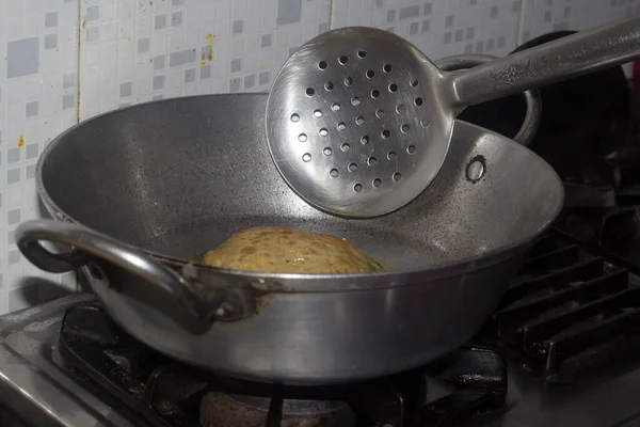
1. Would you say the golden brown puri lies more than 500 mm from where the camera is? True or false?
true
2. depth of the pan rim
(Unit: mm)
719
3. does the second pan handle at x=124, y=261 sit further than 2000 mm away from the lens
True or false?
false
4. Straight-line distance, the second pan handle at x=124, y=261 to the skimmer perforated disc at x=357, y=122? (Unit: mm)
275
